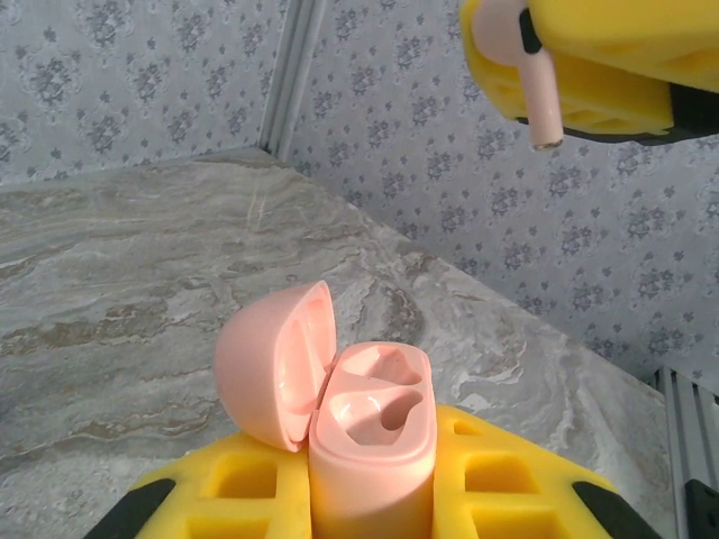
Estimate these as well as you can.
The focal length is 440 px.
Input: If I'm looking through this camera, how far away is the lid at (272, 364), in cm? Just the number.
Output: 6.3
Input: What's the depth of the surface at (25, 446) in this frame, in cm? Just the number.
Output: 26.9
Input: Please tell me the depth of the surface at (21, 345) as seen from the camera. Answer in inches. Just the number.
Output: 12.7
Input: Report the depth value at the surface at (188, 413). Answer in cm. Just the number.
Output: 32.3
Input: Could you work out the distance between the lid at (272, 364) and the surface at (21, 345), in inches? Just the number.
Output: 14.0
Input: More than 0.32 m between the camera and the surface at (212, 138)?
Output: yep
